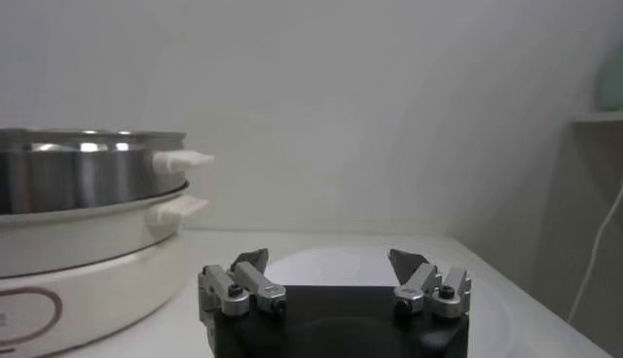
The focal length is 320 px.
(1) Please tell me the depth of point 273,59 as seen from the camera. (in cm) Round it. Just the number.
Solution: 68
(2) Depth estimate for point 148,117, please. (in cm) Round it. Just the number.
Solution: 70
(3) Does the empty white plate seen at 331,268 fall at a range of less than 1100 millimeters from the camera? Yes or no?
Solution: yes
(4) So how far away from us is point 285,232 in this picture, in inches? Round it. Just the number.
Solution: 29
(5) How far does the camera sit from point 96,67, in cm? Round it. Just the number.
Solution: 68
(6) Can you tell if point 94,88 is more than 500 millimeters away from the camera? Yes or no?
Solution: yes
